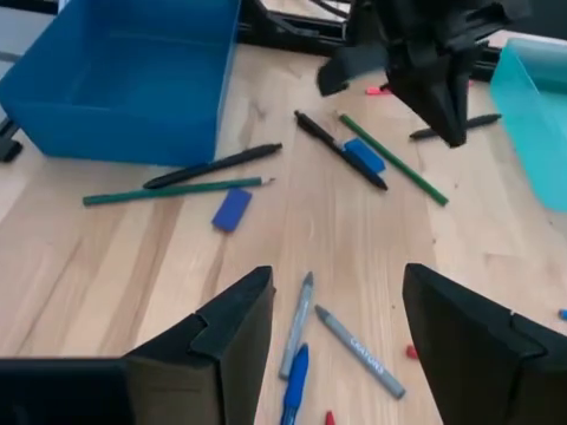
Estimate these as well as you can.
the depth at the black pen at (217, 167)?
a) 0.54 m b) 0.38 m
b

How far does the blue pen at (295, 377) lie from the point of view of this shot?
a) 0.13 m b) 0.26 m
b

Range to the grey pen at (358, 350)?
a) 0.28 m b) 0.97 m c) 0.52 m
a

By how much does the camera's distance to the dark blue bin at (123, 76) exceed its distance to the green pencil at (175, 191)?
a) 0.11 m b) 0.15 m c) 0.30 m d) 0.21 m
a

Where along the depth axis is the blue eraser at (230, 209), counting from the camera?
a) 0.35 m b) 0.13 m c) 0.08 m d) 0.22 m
a

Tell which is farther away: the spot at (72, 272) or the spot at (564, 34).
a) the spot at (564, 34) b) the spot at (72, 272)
a

